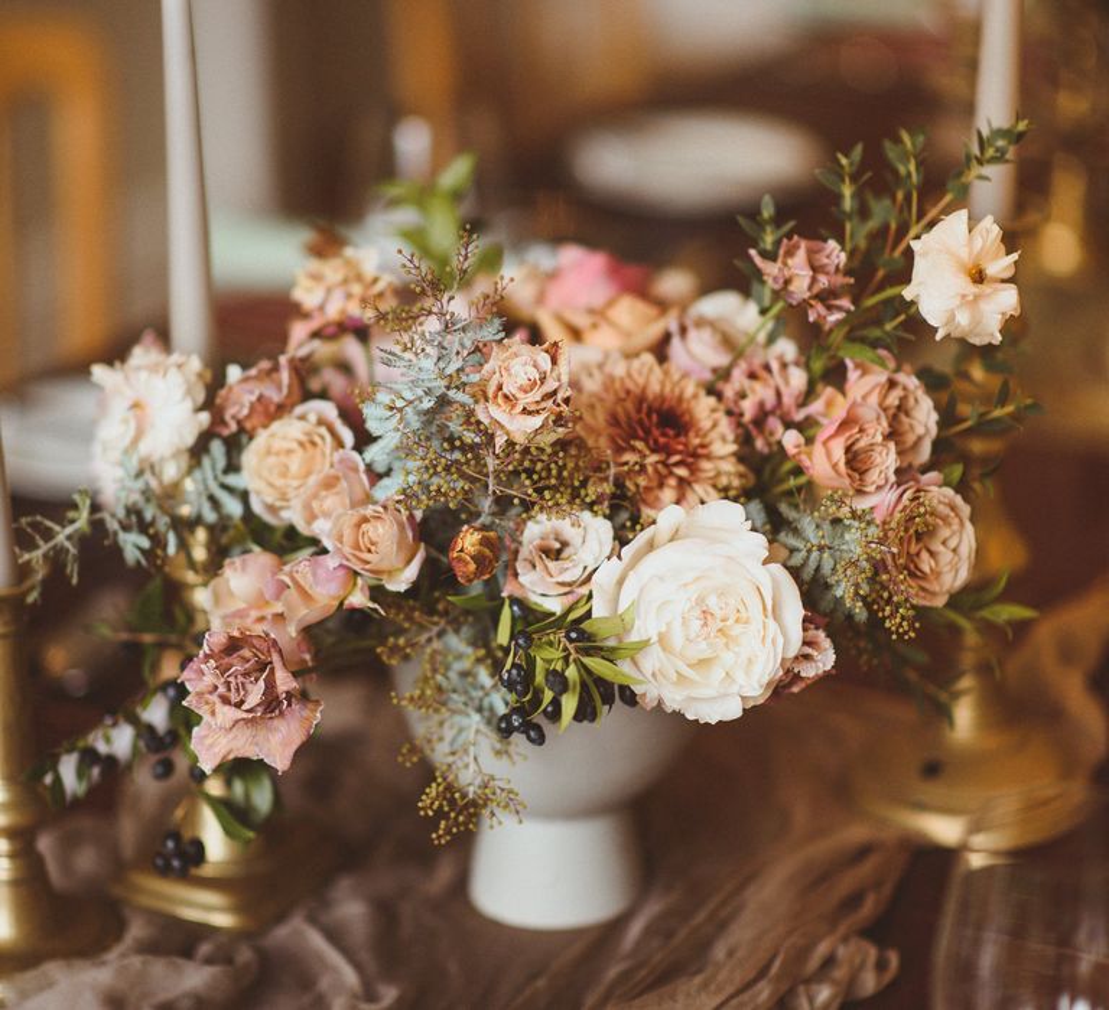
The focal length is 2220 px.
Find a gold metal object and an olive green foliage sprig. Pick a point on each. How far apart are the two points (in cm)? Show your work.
Gold metal object: pixel (979, 738), depth ≈ 121.5 cm
Olive green foliage sprig: pixel (560, 658), depth ≈ 93.4 cm
Difference across the image ≈ 23.8 cm
Depth difference = 121.5 - 93.4 = 28.1 cm
Distance = √(difference across the image² + depth difference²) = √(23.8² + 28.1²) = 36.8 cm
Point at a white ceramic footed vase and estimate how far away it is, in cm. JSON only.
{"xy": [569, 817], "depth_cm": 106.3}
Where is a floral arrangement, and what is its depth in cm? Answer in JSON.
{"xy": [559, 484], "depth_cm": 95.8}
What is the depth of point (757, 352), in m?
1.03
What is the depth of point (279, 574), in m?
0.95
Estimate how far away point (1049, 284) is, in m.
1.78
